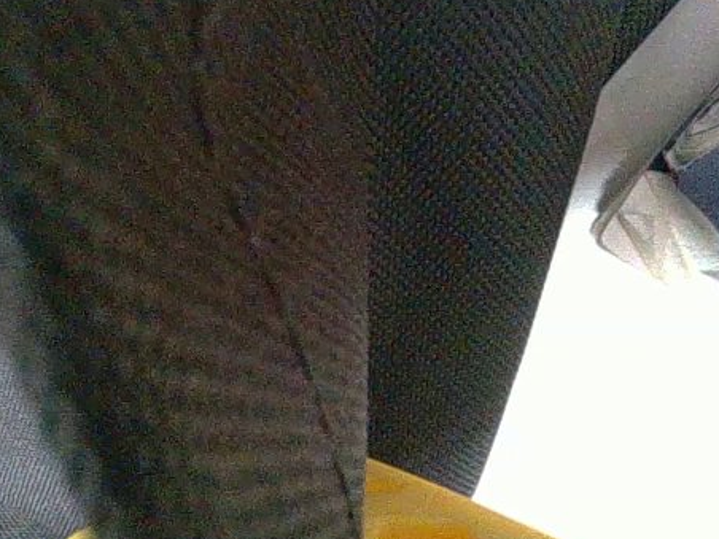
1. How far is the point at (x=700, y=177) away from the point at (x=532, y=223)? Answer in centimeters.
3
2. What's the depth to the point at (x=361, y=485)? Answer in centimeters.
7
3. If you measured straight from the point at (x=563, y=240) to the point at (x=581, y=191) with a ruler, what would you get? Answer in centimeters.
1
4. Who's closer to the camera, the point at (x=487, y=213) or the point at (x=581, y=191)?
point at (x=487, y=213)
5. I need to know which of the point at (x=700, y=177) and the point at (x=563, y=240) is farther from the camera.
point at (x=563, y=240)
